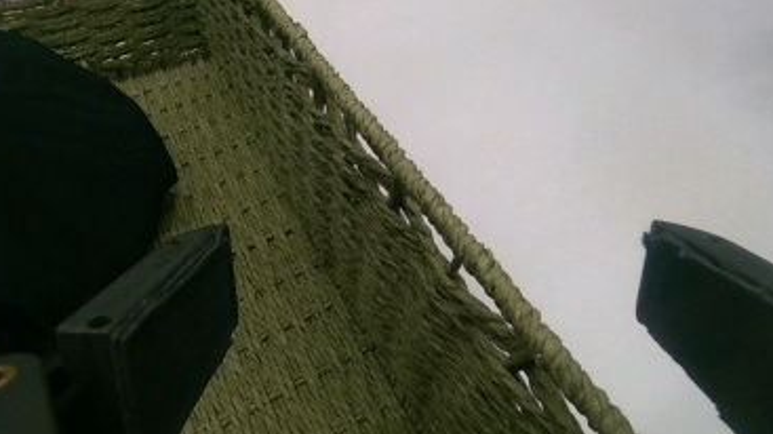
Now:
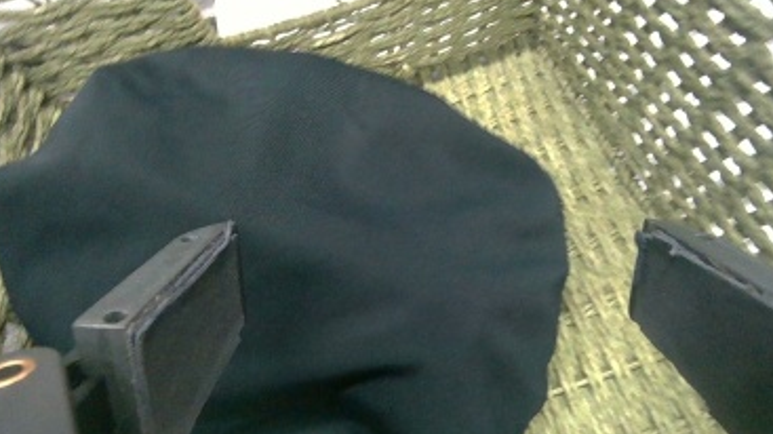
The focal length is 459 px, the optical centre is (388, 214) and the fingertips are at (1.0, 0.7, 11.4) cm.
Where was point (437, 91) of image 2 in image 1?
[120, 87]
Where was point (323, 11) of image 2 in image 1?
out of view
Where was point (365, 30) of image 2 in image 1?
[33, 27]
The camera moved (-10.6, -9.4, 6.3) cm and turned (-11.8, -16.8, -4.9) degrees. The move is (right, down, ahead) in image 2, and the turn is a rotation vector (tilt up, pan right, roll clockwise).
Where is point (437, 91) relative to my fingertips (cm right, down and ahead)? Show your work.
Match in image 1: (120, 87)
Lens distortion: small
Corrected for the turn = (120, 87) rotated by (11.8, 16.8, 4.9) degrees = (279, -18)
Shift in x = 279 - 437 = -158 px
Pixels from centre = 279 - 388 = -109 px
Depth = (focal length · move right - pixels from centre · move ahead) / shift = (459 · (-10.6) - (-109) · 6.3) / (-158) = (-4865.4 - (-686.7)) / (-158) = -4178.7 / (-158) = 26.4 cm
Right of the camera = (x - centre x) · depth / focal length = (437 - 388) · 26.4 / 459 = 2.8 cm
Down from the camera = (y - centre y) · depth / focal length = (91 - 214) · 26.4 / 459 = -7.1 cm
From the fingertips = (right, down, depth) - fingertips = (2.8, -7.1, 26.4) - (1.0, 0.7, 11.4) = (1.8, -7.8, 15.0) cm
Between the fingers? no
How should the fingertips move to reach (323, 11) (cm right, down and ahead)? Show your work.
Match in image 1: out of view, so can't triangulate
Depth ≈ 21.6 cm
Right of the camera = (x - centre x) · depth / focal length = (323 - 388) · 21.6 / 459 = -3.1 cm
Down from the camera = (y - centre y) · depth / focal length = (11 - 214) · 21.6 / 459 = -9.6 cm
From the fingertips = (right, down, depth) - fingertips = (-3.1, -9.6, 21.6) - (1.0, 0.7, 11.4) = (-4.1, -10.3, 10.2) cm
Between the fingers? no
